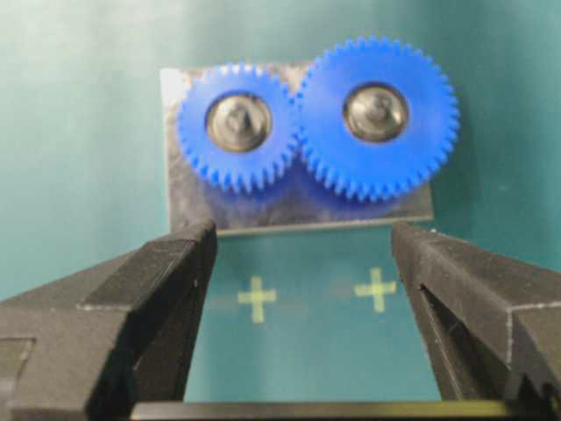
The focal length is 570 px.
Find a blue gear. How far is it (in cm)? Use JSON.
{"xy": [374, 171], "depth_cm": 28.6}
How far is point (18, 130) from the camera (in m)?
0.354
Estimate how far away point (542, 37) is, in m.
0.372
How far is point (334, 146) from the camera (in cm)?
28.8
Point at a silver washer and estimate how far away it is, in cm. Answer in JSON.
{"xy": [238, 118], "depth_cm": 28.3}
